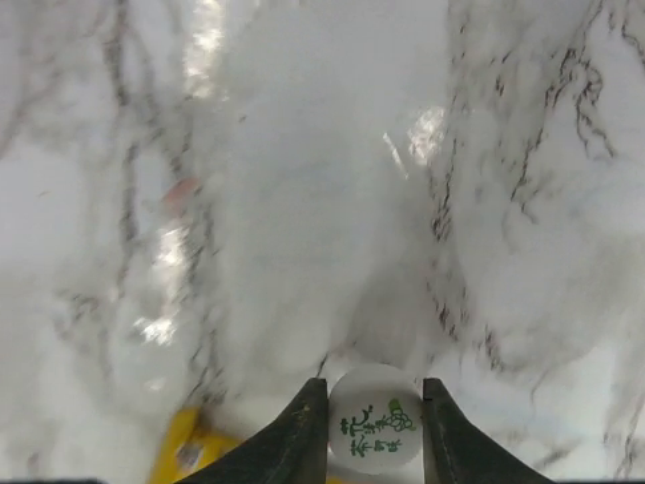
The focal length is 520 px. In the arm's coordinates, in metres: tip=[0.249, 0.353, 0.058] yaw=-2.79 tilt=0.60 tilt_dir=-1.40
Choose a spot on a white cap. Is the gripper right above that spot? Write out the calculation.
White cap: pixel (375, 402)
Where the gripper would land: (377, 390)
Gap right in the image ≈ -0.001 m
Gap up in the image ≈ 0.003 m
Image right, in the arm's axes = (cos(yaw), sin(yaw)) = (cos(-2.79), sin(-2.79)) = (-0.939, -0.344)
Image up, in the arm's axes = (-sin(yaw), cos(yaw)) = (0.344, -0.939)
Move = gap right × image right + gap up × image up = -0.001 × (-0.939, -0.344) + 0.003 × (0.344, -0.939) = (0.002, -0.002) m
New position = tip + move = (0.249, 0.353) + (0.002, -0.002) = (0.251, 0.351) m
Length of the move = √(0.002² + (-0.002)²) = 0.003 m
Lined up (within 0.02 m)? 0.003 < 0.02, so yes
